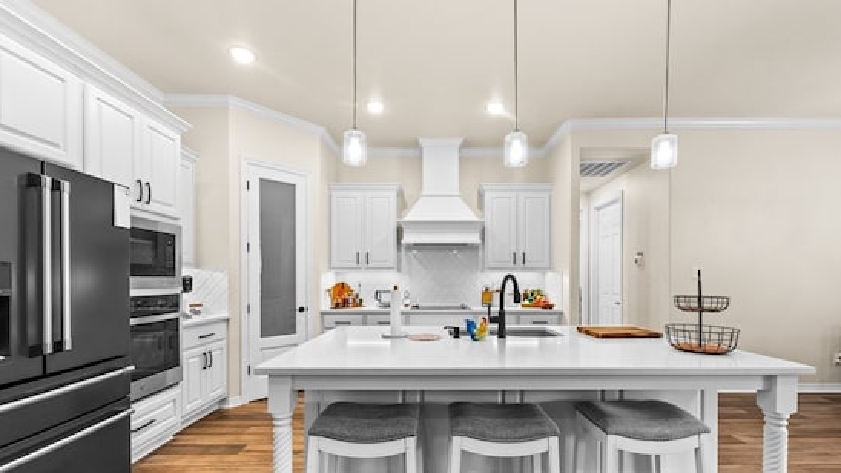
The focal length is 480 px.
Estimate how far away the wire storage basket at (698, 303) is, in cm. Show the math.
Opposite edges: (673, 303), (729, 303)
Actual size ≈ 24.6 cm
Size in the image = 729 - 673 = 56 px
Distance = focal length · actual size / size in the image = 480 · 24.6 / 56 = 210.9 cm
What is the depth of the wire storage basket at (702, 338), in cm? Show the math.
Opposite edges: (664, 334), (738, 341)
Actual size ≈ 33.6 cm
Size in the image = √((738 - 664)² + (341 - 334)²) = 74 px
Distance = focal length · actual size / size in the image = 480 · 33.6 / 74 = 217.9 cm
